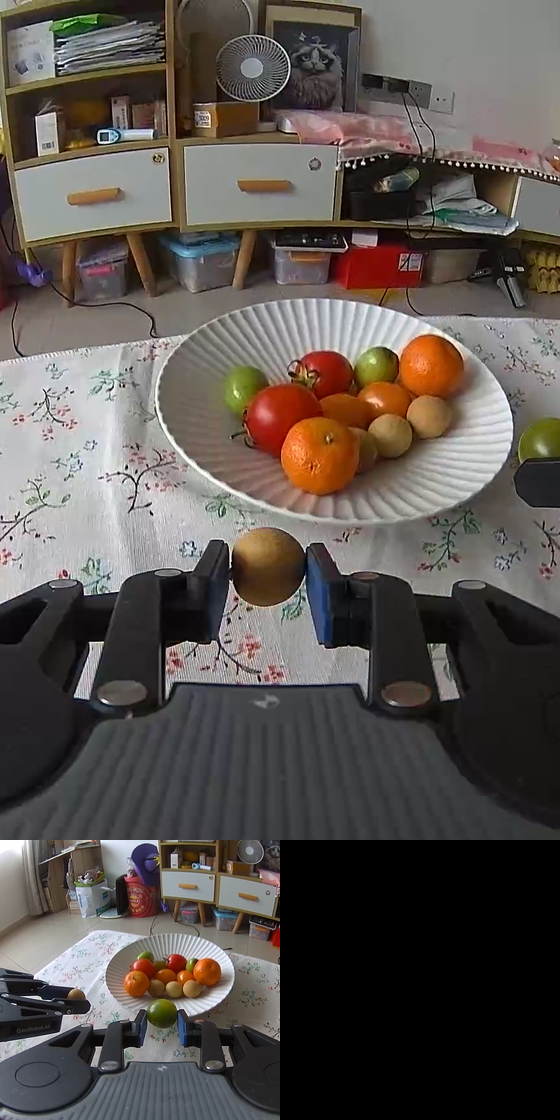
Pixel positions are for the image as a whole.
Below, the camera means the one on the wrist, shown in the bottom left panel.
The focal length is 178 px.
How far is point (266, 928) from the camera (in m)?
0.98
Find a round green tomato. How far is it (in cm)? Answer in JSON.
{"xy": [162, 1013], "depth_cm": 13.1}
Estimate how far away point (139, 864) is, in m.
1.08
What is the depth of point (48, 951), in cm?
109.7
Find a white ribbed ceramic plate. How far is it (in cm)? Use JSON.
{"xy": [210, 946], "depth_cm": 31.9}
